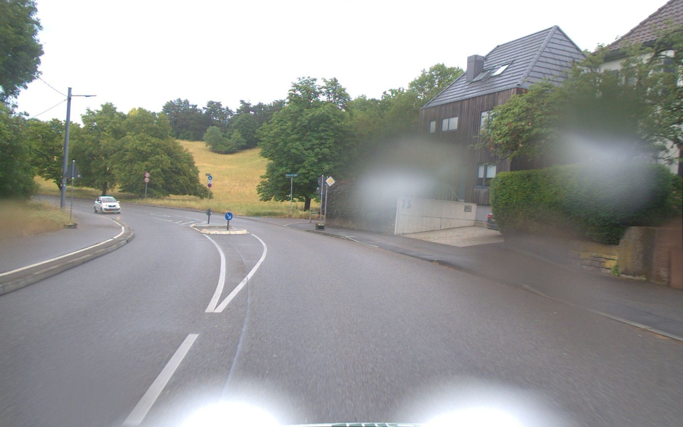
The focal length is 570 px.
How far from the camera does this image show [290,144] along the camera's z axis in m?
54.5

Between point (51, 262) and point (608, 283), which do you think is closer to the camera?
point (608, 283)

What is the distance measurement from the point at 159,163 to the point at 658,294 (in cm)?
7160

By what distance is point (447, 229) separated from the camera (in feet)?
97.6

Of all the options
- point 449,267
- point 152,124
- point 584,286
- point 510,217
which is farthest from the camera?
point 152,124

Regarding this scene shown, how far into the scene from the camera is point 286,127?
55.2 m

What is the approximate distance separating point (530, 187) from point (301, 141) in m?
45.1

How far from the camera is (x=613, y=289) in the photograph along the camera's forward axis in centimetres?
1102

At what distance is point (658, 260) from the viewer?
39.6ft

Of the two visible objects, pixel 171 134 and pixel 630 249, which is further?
pixel 171 134

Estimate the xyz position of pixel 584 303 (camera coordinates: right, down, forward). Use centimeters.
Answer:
(408, 153, 985)

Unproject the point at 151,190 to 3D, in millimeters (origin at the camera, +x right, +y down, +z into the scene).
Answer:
(-25344, -2369, 74247)

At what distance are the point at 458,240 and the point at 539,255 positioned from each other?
327 inches

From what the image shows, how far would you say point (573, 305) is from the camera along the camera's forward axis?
9.62 m

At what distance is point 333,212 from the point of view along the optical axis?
37.7 metres

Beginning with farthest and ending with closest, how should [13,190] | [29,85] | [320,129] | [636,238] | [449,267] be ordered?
[320,129] → [29,85] → [13,190] → [449,267] → [636,238]

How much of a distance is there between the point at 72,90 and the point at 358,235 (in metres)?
25.6

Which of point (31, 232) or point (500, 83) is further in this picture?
point (500, 83)

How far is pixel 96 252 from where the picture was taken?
16.5 metres

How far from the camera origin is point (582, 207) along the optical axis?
14.0 m

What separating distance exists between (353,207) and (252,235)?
21.7 feet

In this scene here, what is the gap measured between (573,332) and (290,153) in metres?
50.9

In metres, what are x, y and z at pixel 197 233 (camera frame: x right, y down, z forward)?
(-7.97, 1.18, 30.72)
